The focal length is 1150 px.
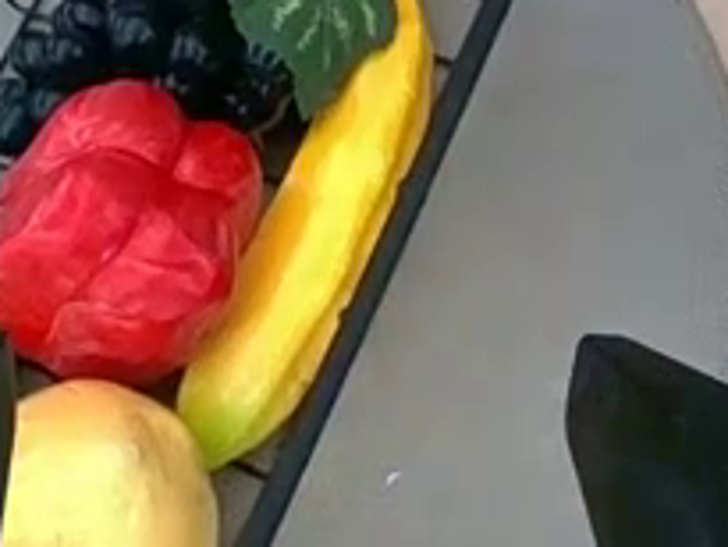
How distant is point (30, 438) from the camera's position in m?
0.27

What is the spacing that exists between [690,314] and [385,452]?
97 mm

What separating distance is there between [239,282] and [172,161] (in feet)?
0.15

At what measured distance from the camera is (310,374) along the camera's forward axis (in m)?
0.32

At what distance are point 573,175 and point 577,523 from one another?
108 millimetres

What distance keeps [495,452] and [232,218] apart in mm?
108

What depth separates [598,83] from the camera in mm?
386

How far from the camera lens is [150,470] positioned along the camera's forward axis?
0.27 m

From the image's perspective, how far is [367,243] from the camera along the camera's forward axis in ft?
1.08

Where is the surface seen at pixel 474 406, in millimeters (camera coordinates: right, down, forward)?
(30, 38, 346)

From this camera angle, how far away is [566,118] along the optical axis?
38.2 cm

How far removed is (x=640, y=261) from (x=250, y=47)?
133 mm

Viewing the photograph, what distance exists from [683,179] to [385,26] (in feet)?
0.34

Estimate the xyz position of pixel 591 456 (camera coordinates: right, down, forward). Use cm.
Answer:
(2.0, 1.6, 10.8)

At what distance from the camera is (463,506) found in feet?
1.10

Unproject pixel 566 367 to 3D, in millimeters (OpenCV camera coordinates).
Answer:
(57, 27, 350)

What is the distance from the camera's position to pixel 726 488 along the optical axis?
0.278 feet

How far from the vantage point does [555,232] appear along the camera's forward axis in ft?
1.20
